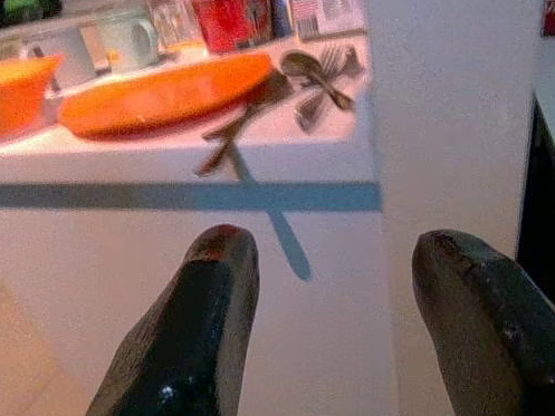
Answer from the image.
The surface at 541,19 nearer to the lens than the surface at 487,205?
Yes.
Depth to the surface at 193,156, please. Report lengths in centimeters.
35.3 centimeters.
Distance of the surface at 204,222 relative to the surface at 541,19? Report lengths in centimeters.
29.8 centimeters.
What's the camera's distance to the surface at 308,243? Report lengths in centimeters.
38.4 centimeters.
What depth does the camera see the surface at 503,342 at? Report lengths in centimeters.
6.1 centimeters.
